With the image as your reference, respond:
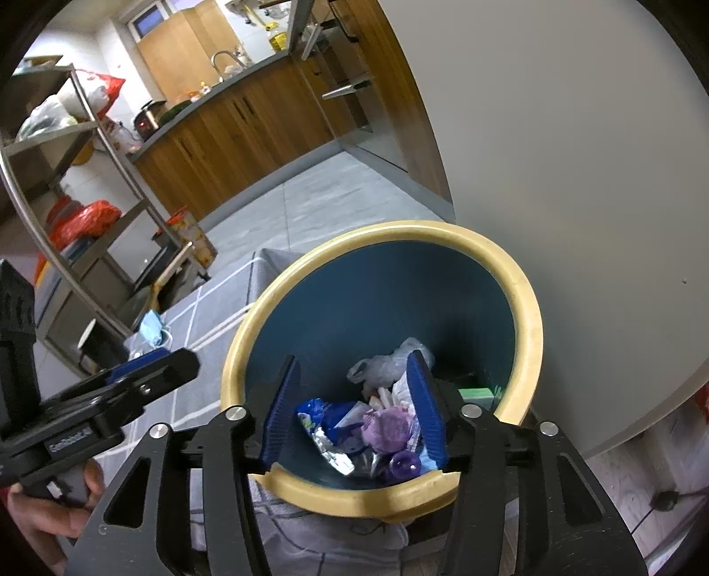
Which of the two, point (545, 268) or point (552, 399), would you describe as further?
point (552, 399)

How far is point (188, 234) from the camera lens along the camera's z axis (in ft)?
3.461

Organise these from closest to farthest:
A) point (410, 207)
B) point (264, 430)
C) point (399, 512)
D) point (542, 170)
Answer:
point (264, 430) → point (399, 512) → point (542, 170) → point (410, 207)

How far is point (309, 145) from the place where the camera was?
5.012 feet

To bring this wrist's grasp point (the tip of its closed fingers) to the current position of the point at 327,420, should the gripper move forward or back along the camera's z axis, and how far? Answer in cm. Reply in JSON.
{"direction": "forward", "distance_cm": 11.8}

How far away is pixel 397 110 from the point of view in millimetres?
514

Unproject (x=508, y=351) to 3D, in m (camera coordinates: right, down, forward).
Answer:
(0.116, 0.045, 0.181)

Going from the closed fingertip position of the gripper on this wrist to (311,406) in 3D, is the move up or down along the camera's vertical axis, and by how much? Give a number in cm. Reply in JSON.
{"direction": "down", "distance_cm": 7.7}

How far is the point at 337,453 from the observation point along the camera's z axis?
0.684 feet

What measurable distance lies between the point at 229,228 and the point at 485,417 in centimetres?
164.1

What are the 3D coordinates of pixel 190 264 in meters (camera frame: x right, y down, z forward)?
(-0.688, -0.120, 0.982)

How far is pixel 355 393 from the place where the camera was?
0.376 m

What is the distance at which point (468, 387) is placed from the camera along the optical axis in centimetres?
33.1

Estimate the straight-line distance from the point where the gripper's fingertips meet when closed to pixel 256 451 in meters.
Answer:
0.072

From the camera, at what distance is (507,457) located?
6.2 cm

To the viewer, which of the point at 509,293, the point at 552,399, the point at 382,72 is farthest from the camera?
the point at 382,72

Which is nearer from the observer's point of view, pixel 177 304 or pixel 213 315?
pixel 213 315

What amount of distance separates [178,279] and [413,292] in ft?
3.223

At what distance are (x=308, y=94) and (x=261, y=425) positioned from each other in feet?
5.831

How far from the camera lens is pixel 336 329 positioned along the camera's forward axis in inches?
13.02

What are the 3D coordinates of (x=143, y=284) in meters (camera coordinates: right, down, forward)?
(-0.834, -0.033, 0.834)

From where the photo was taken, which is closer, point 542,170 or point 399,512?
point 399,512

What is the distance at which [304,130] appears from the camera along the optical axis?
146.2 cm

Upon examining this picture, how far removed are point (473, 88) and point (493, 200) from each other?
10.2cm

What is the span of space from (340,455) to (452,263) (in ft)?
0.658

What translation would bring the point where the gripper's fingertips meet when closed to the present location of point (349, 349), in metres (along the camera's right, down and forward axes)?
(-0.010, 0.038, 0.226)

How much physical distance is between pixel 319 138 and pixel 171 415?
1.694 metres
